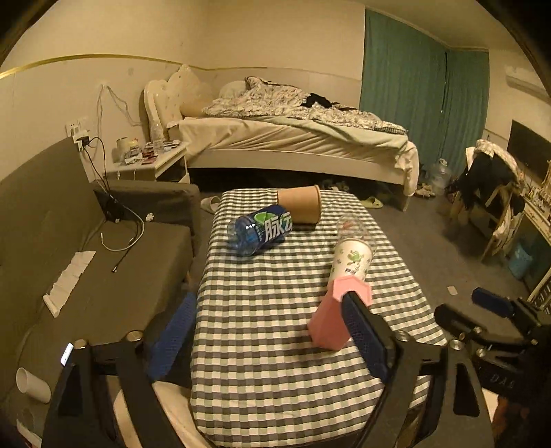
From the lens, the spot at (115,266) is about 59.5cm away.
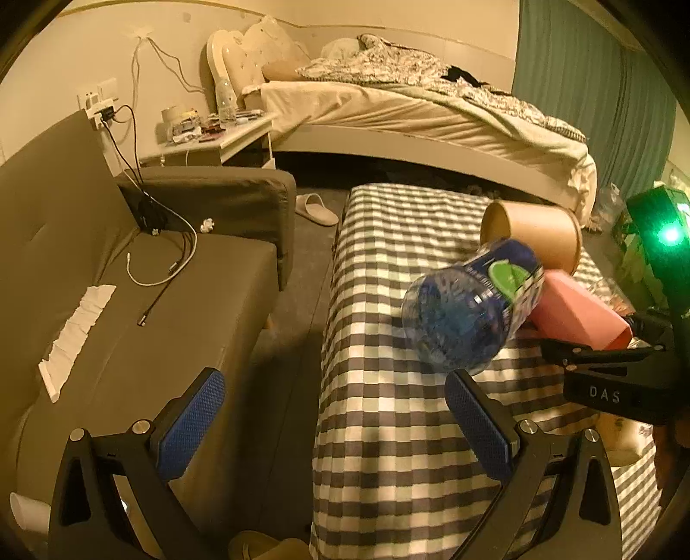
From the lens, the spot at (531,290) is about 15.2cm away.
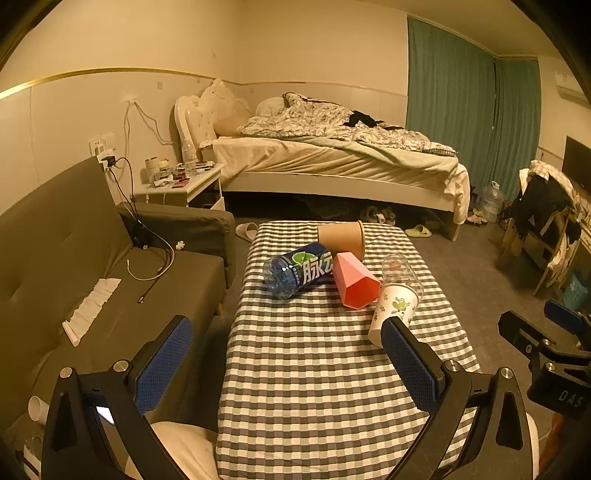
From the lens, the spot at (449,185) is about 125.1cm away.
